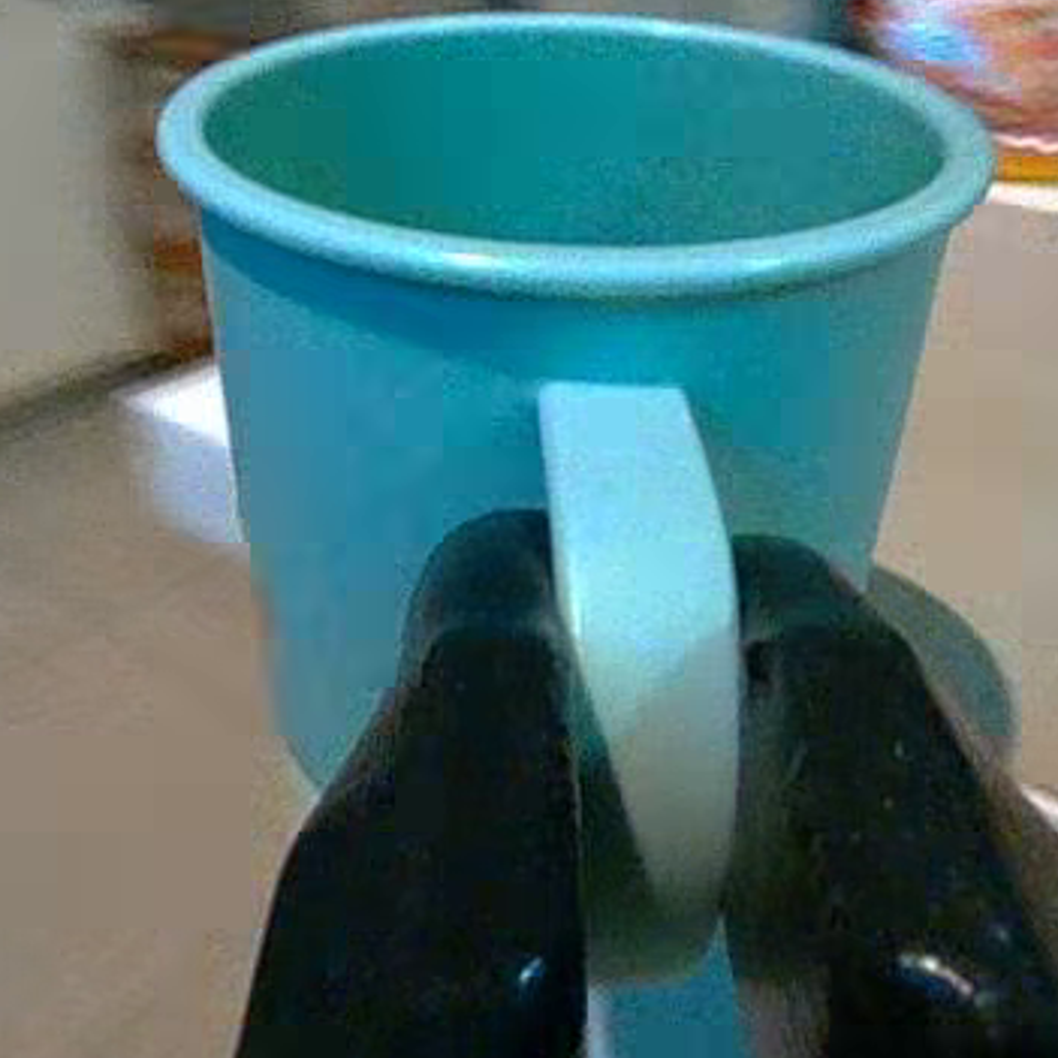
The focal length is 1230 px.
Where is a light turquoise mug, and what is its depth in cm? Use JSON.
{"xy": [589, 269], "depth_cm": 9.4}
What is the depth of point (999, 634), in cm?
22.3
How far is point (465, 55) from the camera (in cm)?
17.1
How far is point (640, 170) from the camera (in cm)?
18.0
